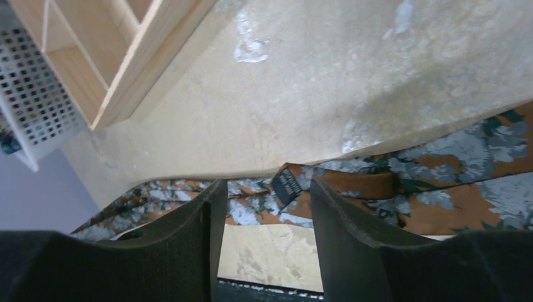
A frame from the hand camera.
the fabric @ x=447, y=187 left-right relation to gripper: Right
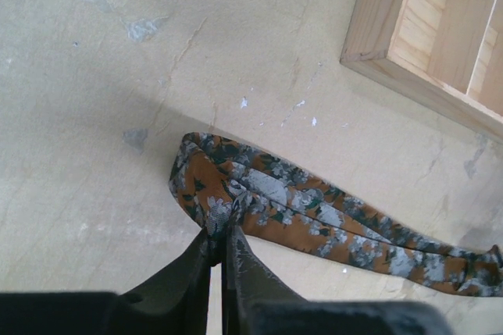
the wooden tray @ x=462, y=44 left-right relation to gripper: Right
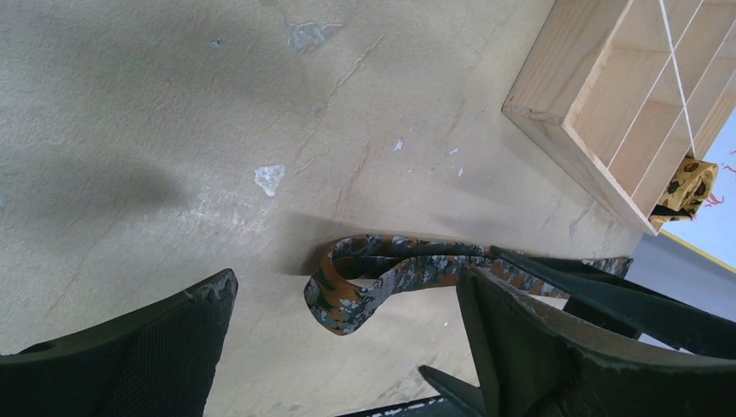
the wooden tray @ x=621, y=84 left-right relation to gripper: Right
